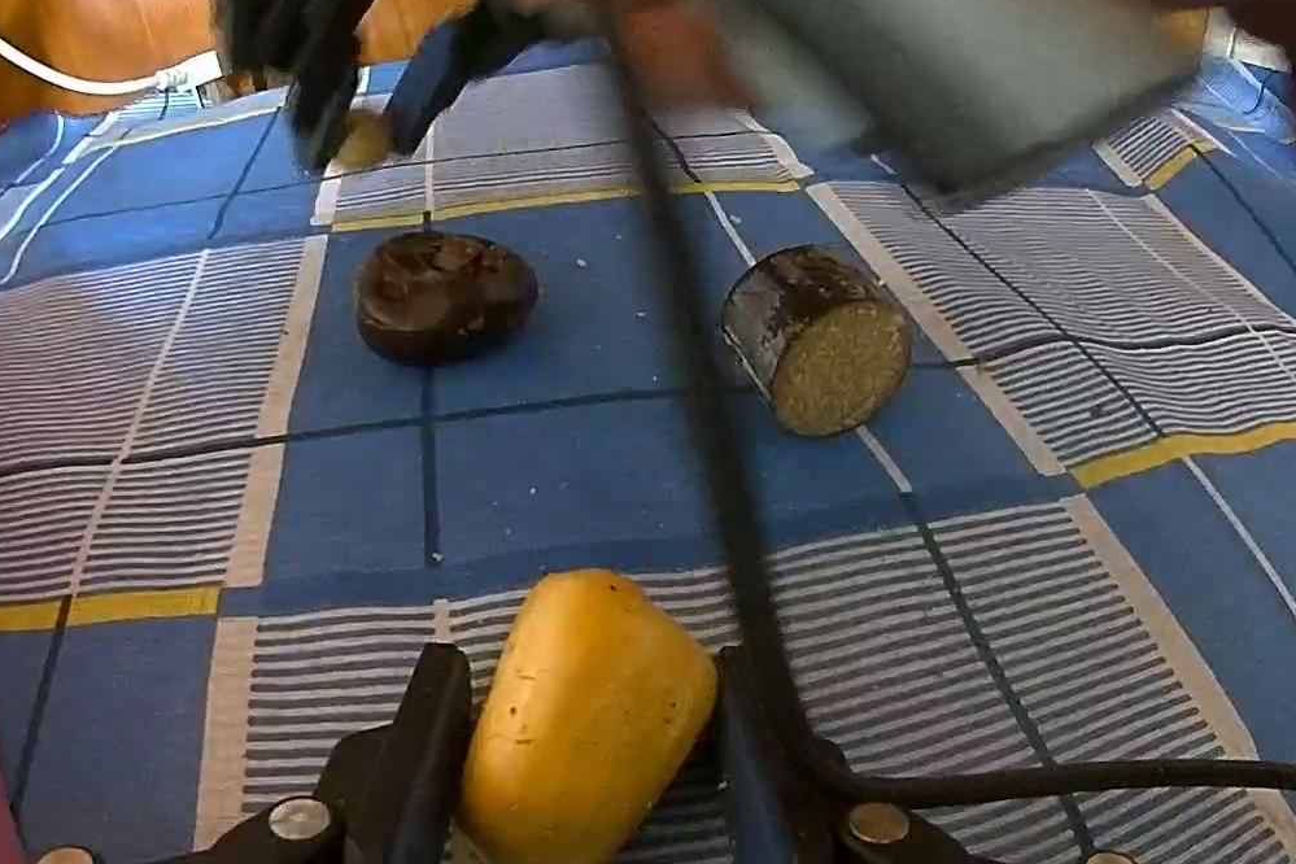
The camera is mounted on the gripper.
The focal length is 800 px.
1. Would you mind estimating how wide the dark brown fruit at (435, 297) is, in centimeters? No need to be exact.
around 4 cm
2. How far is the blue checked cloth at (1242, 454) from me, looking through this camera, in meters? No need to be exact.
around 0.16 m
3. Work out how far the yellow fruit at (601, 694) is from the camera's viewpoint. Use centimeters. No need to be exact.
around 10 cm
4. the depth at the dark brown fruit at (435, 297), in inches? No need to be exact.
around 7 in
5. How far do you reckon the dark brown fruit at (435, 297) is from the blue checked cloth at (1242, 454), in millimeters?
around 212 mm
